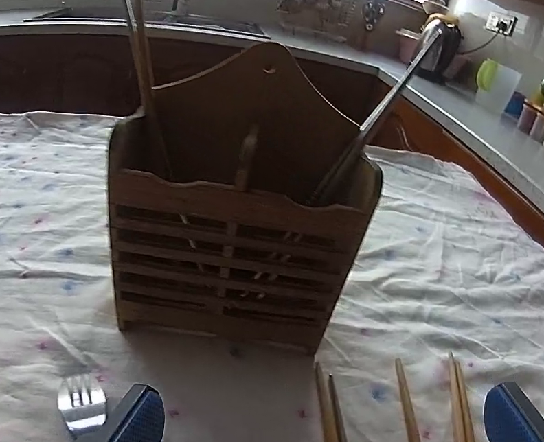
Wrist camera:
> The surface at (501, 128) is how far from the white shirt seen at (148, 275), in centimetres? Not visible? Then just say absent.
absent
> Which is the more distant of the surface at (160, 70) and the surface at (404, 162)?
The surface at (160, 70)
> Please report the distance between the lens and the surface at (83, 182). In centimetres, please.
Approx. 46.5cm
> Camera-to-wooden slatted utensil holder seen at (235, 240) range, in centimetres? Not visible? Then just say absent.
Approx. 26.6cm
